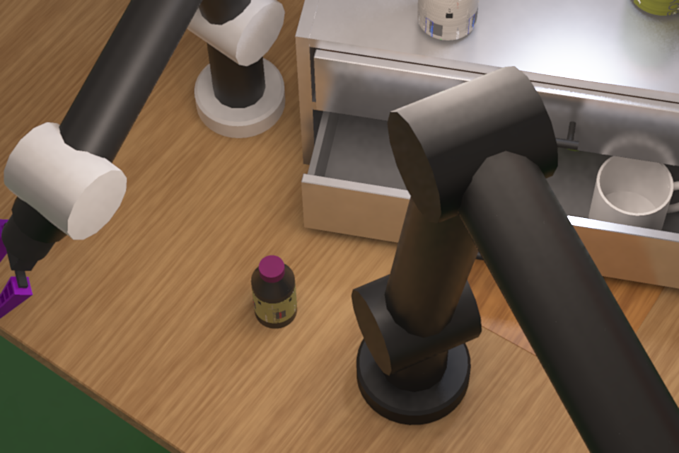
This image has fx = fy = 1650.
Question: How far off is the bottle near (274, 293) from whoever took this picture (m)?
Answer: Around 1.94 m.

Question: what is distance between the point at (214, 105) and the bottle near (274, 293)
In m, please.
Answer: It's about 0.32 m.

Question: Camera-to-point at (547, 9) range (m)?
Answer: About 1.91 m from the camera.

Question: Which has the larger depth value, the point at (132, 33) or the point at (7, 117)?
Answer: I think the point at (7, 117).

